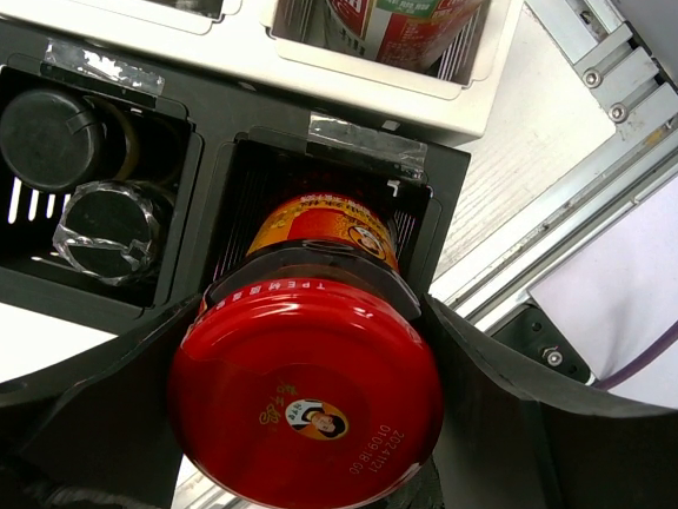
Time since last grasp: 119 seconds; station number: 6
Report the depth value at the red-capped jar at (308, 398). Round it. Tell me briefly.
Close to 10 centimeters.
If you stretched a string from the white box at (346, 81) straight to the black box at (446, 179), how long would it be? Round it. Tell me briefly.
Just about 5 centimeters.
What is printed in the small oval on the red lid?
a person's portrait
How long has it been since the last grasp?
It has been 119 seconds since the last grasp.
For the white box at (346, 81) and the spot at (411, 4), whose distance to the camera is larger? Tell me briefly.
The white box.
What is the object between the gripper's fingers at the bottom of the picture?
a jar with a red lid
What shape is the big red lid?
The big red lid is round.
